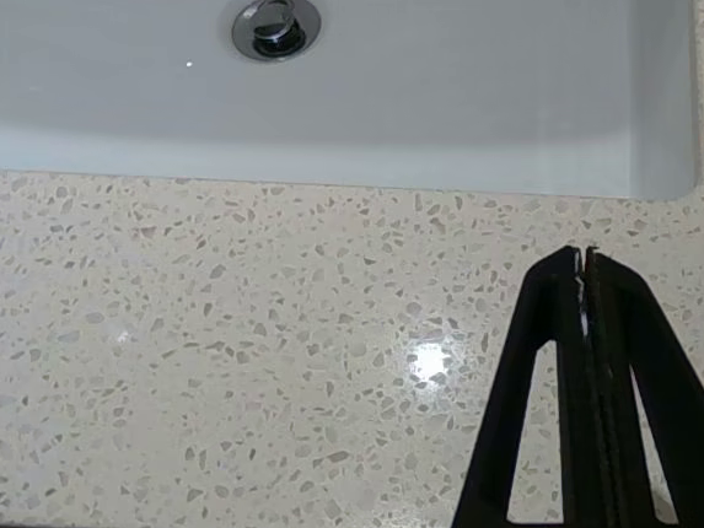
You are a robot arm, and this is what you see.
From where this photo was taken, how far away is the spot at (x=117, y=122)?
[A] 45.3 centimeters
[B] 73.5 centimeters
A
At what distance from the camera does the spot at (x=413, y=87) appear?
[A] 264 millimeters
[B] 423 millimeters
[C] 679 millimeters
B
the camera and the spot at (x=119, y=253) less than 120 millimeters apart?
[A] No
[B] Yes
A
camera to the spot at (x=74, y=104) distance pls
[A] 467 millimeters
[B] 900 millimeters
A
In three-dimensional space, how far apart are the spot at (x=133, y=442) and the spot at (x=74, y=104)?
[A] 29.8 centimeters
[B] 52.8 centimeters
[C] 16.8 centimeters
A
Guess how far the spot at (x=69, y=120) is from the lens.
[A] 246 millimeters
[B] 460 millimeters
B
